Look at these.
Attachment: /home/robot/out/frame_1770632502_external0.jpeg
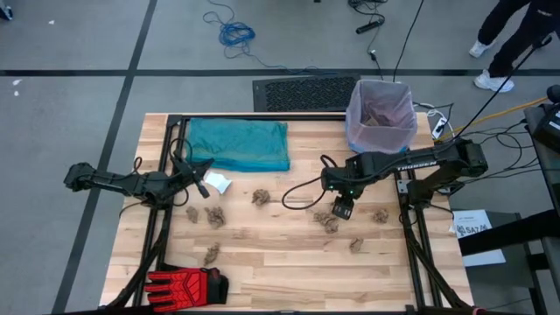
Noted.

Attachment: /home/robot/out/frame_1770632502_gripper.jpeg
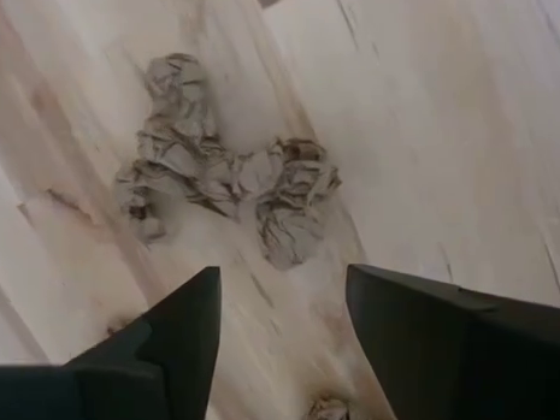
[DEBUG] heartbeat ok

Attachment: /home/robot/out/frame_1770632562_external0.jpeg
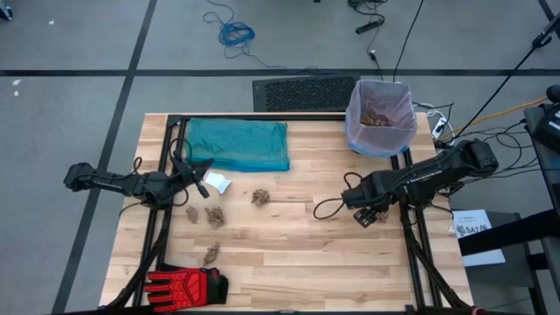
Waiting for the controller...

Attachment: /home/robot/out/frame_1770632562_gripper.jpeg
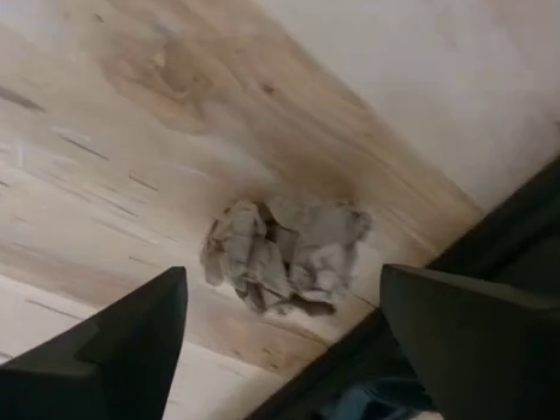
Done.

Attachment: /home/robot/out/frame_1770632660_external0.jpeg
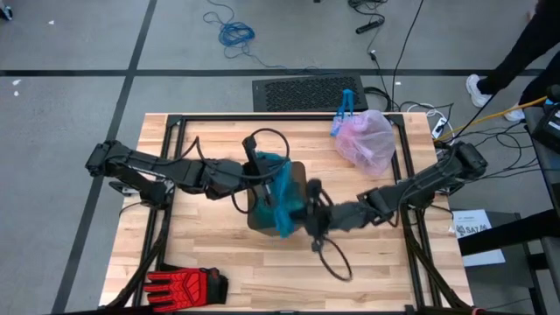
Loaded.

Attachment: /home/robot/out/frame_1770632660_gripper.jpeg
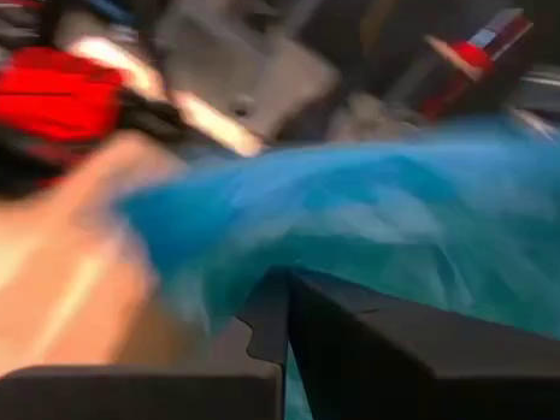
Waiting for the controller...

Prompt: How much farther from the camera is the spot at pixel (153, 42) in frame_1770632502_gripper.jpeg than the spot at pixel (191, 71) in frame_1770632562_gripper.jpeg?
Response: 3.0in

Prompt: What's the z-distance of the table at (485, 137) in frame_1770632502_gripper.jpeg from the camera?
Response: 8.6in

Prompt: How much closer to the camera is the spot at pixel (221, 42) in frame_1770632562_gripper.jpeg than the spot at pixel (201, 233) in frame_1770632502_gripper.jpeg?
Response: 4.3in

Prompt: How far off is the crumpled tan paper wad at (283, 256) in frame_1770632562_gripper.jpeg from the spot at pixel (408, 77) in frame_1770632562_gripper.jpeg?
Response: 3.2in

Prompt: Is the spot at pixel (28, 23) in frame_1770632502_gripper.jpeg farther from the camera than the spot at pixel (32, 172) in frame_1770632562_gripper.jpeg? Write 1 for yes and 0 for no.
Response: 1

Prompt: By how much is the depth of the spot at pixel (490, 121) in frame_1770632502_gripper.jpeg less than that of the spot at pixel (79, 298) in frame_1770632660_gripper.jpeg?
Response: 5.0in

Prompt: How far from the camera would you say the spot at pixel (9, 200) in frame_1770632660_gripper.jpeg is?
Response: 14.2in

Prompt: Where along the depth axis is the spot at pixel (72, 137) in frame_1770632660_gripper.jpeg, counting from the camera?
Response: 15.0in

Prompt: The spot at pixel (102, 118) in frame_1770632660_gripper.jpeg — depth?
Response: 16.6in

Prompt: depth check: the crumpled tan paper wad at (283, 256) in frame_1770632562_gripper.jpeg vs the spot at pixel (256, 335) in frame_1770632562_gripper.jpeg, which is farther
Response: The spot at pixel (256, 335) in frame_1770632562_gripper.jpeg

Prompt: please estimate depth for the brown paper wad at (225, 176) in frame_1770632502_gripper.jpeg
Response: 8.2in

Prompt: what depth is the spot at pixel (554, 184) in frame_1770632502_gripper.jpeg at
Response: 8.9in

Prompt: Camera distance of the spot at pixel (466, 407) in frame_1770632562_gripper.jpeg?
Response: 2.9in

